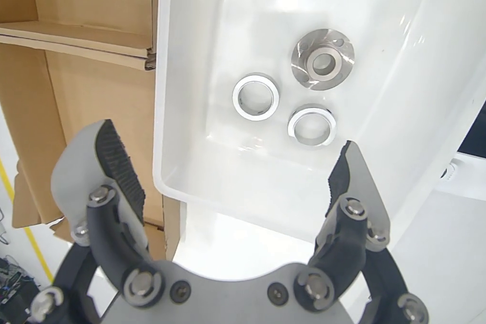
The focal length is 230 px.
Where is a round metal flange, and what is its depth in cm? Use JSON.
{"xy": [322, 58], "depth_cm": 20.3}
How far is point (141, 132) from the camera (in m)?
0.31
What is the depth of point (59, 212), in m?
0.39
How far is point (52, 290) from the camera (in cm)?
6.3
